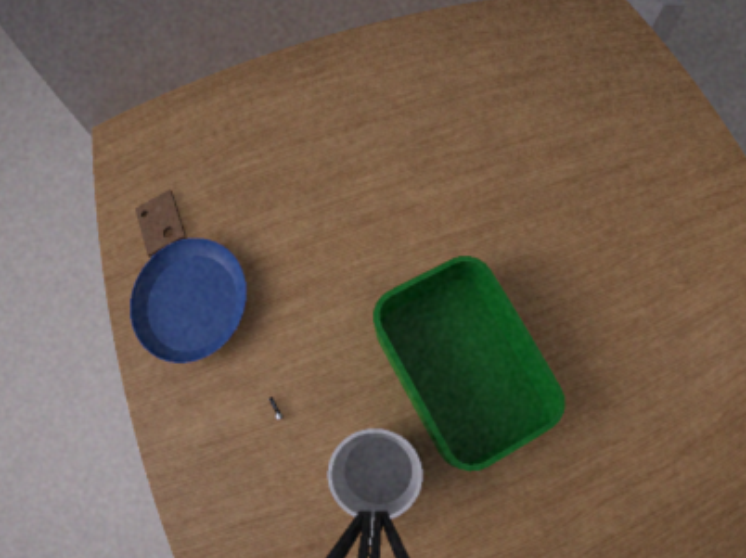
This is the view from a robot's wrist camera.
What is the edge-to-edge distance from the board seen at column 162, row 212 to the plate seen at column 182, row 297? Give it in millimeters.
16 mm
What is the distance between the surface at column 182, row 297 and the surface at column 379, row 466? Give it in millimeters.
326 mm
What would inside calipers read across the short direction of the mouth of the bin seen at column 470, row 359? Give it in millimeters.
130 mm
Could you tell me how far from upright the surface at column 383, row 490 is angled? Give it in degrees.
89°
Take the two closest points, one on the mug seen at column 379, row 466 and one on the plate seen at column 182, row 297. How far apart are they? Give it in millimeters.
190 mm
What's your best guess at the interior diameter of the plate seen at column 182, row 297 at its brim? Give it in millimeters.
162 mm
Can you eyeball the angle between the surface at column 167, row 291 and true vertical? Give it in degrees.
90°
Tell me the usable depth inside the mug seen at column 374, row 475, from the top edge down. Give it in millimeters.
88 mm
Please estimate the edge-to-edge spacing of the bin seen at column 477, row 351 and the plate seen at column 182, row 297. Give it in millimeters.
159 mm
